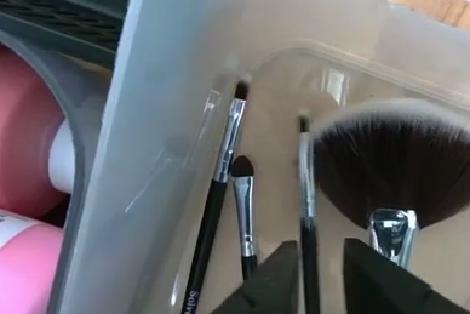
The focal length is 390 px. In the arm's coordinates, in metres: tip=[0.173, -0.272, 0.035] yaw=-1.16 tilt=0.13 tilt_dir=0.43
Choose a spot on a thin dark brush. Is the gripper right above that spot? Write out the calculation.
Thin dark brush: pixel (307, 227)
Going straight down, the gripper lands at: (311, 214)
Offset right in the image ≈ -0.002 m
Offset up in the image ≈ -0.005 m
Image right, in the arm's axes = (cos(yaw), sin(yaw)) = (cos(-1.16), sin(-1.16)) = (0.399, -0.917)
Image up, in the arm's axes = (-sin(yaw), cos(yaw)) = (0.917, 0.399)
Move = offset right × image right + offset up × image up = -0.002 × (0.399, -0.917) + (-0.005) × (0.917, 0.399) = (-0.005, 0.000) m
New position = tip + move = (0.173, -0.272) + (-0.005, 0.000) = (0.168, -0.272) m
Length of the move = √((-0.005)² + 0.000²) = 0.005 m
Lined up (within 0.02 m)? 0.005 < 0.02, so yes
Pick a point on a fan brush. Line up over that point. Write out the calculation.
Fan brush: pixel (408, 172)
Going straight down, the gripper lands at: (311, 214)
Offset right in the image ≈ 0.031 m
Offset up in the image ≈ 0.019 m
Image right, in the arm's axes = (cos(yaw), sin(yaw)) = (cos(-1.16), sin(-1.16)) = (0.399, -0.917)
Image up, in the arm's axes = (-sin(yaw), cos(yaw)) = (0.917, 0.399)
Move = offset right × image right + offset up × image up = 0.031 × (0.399, -0.917) + 0.019 × (0.917, 0.399) = (0.030, -0.021) m
New position = tip + move = (0.173, -0.272) + (0.030, -0.021) = (0.203, -0.293) m
Length of the move = √(0.030² + (-0.021)²) = 0.037 m
Lined up already (within 0.02 m)? 0.037 ≥ 0.02, so no
